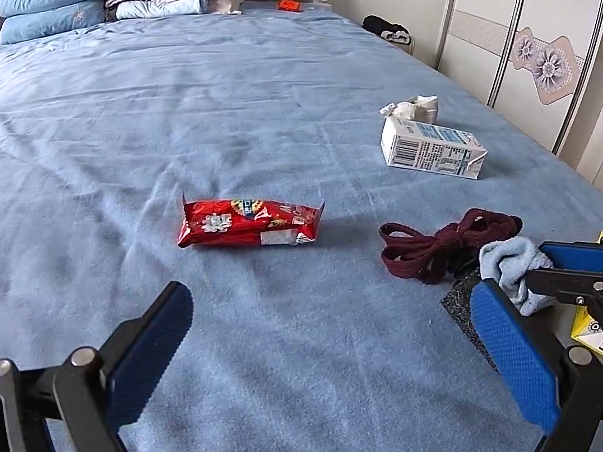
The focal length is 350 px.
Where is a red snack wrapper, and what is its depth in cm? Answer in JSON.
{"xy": [249, 223], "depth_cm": 22.9}
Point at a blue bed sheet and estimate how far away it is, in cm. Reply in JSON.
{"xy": [106, 149], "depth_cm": 32.2}
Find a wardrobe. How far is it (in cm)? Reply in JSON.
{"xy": [527, 9], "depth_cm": 149.5}
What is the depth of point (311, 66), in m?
0.673
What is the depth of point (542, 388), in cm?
6.0
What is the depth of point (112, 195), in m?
0.261
